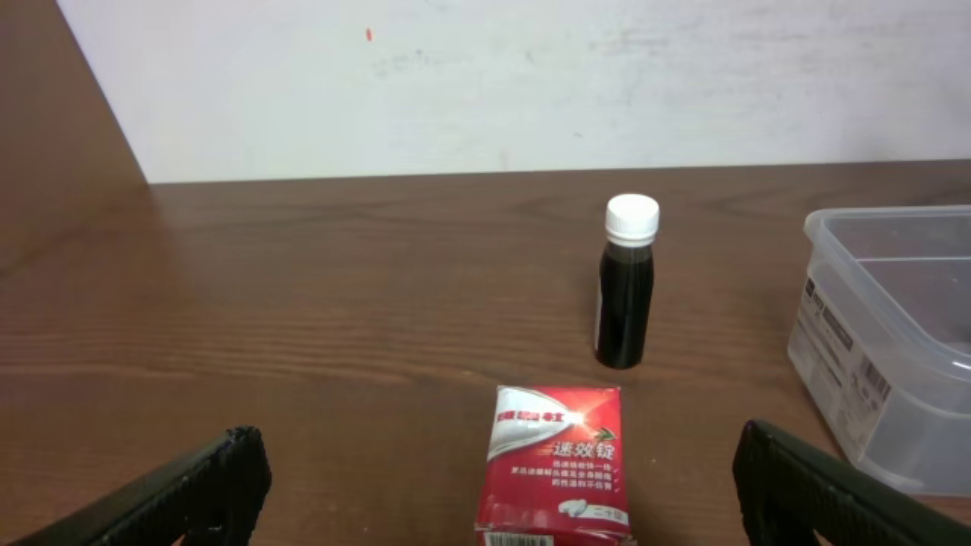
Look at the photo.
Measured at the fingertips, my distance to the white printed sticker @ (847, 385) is 258 mm.
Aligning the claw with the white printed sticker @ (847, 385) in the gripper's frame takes 194 mm right and 98 mm down.
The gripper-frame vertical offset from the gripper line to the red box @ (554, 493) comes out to 93 mm down.
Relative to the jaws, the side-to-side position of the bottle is 81 mm right.
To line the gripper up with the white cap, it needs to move 80 mm right.
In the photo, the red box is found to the right of the gripper.
